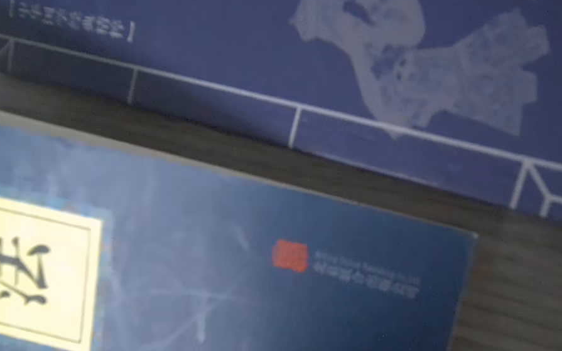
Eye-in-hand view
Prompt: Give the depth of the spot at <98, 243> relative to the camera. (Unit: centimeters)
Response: 9.1 centimeters

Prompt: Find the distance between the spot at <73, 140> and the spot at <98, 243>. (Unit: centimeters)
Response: 2.0 centimeters

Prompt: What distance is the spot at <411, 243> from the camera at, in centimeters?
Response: 7.9 centimeters

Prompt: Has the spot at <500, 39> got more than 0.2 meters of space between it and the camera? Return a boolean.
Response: False

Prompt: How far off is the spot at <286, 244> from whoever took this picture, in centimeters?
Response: 8.3 centimeters

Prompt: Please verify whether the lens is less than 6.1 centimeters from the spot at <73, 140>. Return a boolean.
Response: False

